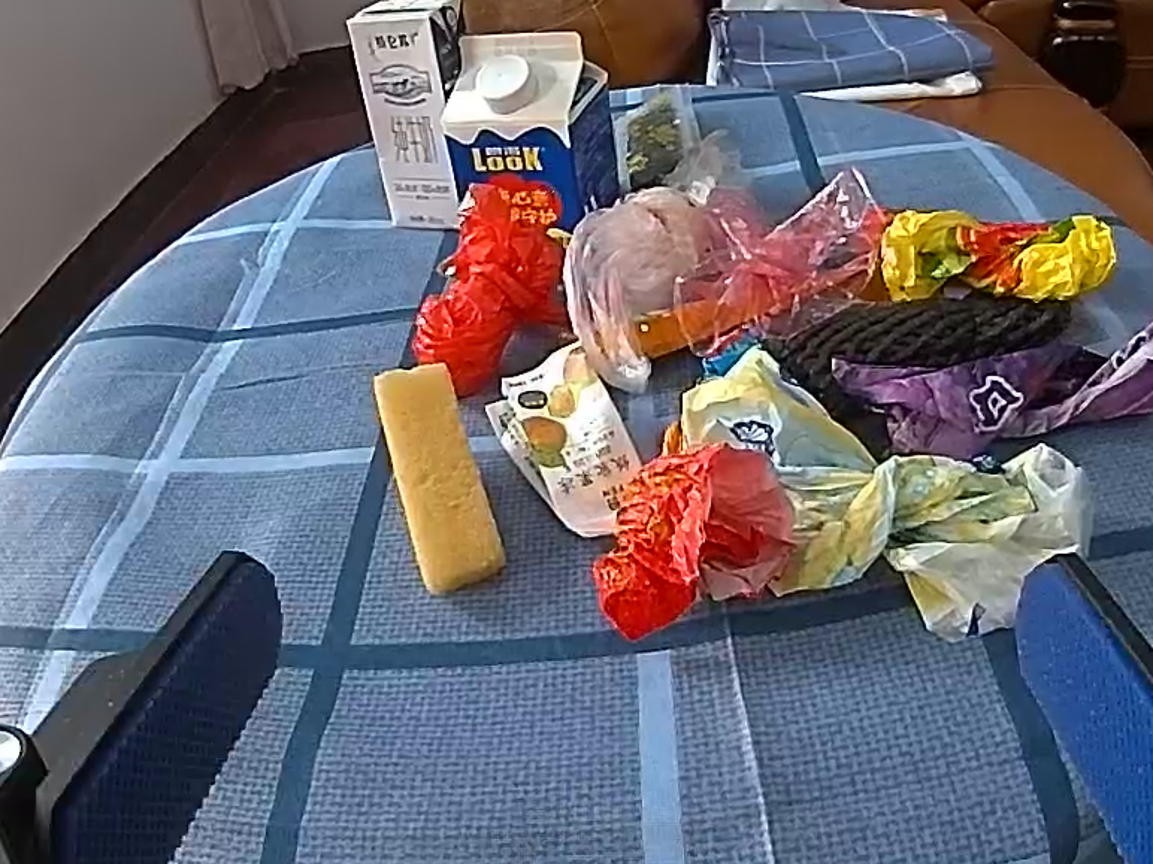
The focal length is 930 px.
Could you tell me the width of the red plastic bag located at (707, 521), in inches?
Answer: Best guess: 2.4 inches.
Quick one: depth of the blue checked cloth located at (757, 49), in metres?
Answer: 1.227 metres, roughly.
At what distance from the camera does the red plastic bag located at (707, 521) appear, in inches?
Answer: The camera is 10.2 inches from the red plastic bag located at (707, 521).
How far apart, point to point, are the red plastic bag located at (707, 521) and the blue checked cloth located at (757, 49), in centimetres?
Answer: Around 106.3 centimetres, point to point.
